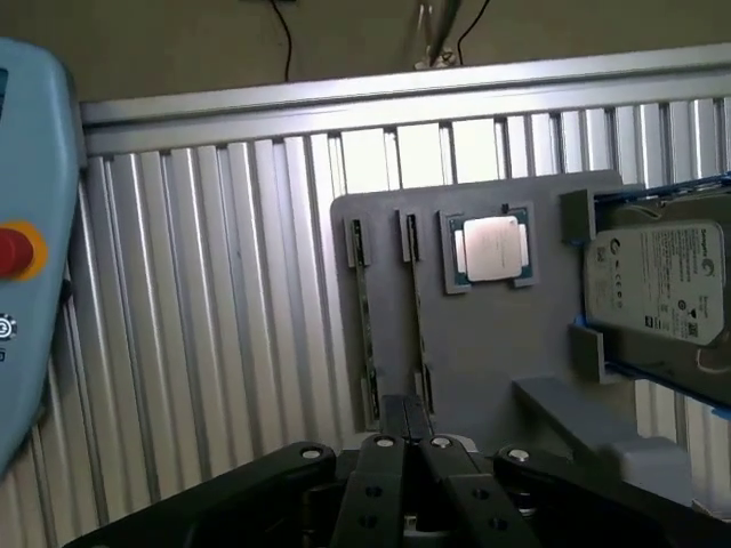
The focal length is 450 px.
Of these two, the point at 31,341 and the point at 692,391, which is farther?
the point at 31,341

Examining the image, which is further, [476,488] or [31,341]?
[31,341]

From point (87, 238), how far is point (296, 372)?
7.04 inches

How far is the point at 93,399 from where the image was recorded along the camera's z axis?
1.072 ft

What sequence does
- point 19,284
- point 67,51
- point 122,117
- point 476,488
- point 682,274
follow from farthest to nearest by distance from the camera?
1. point 67,51
2. point 122,117
3. point 19,284
4. point 682,274
5. point 476,488

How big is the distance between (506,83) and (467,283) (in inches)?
5.80

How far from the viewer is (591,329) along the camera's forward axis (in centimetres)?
29.9

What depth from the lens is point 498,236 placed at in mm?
304

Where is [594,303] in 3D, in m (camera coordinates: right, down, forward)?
(0.157, 0.016, 0.305)

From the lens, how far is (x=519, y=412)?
12.81 inches

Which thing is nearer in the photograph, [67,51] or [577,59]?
[577,59]

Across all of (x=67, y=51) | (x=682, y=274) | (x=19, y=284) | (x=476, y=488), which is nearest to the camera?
(x=476, y=488)

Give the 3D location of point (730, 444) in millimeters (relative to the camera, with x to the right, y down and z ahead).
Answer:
(280, 127, 341)

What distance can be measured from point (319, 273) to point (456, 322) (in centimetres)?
10.4

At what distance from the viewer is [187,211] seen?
0.322 m

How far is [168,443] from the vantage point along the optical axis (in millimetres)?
329

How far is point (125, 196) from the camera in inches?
12.60

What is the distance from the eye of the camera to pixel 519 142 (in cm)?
32.3

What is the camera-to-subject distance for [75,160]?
27.9 cm

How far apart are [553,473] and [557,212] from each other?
25.9 centimetres

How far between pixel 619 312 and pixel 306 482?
248 millimetres

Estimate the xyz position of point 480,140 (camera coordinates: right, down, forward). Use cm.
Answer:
(8.3, -10.0, 32.2)

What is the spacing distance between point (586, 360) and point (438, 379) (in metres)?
0.101
